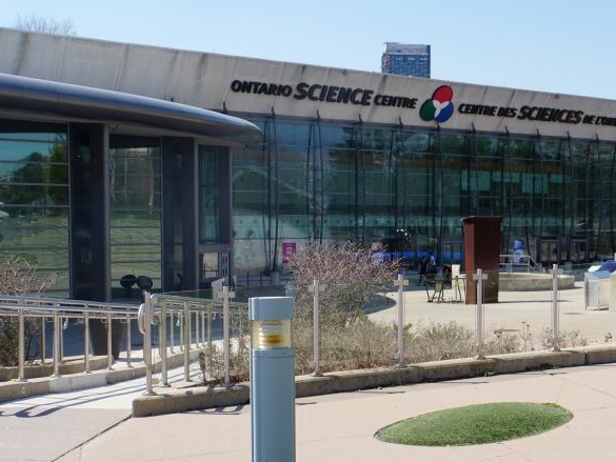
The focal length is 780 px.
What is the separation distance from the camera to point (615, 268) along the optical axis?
26601 millimetres

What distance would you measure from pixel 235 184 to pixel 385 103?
9256 millimetres

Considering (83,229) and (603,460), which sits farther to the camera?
(83,229)

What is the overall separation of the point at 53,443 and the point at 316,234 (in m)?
34.1

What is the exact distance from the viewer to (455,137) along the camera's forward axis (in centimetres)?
4543

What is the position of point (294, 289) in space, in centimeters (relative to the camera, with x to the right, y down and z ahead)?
(-25, 109, 1440)

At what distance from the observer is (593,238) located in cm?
5147

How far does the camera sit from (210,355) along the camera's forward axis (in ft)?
31.7

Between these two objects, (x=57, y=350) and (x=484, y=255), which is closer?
(x=57, y=350)

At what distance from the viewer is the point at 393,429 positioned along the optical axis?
757 cm

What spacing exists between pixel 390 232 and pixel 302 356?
33.7 m

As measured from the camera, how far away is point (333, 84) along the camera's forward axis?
1547 inches

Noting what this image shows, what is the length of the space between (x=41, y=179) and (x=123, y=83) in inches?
312

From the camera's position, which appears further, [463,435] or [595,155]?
[595,155]

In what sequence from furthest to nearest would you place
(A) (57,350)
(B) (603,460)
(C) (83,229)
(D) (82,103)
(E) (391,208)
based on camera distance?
(E) (391,208)
(C) (83,229)
(D) (82,103)
(A) (57,350)
(B) (603,460)

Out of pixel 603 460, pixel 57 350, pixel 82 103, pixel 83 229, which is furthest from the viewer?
pixel 83 229

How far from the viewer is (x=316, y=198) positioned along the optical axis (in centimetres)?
4150

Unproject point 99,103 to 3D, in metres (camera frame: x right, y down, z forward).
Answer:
(-6.01, -3.68, 22.85)

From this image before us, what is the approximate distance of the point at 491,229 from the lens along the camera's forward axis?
26156 mm

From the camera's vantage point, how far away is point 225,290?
948 centimetres

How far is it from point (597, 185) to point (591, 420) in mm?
46984

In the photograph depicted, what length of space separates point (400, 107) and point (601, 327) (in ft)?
88.8

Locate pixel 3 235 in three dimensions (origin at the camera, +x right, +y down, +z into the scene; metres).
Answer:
(-9.82, 0.14, 25.72)
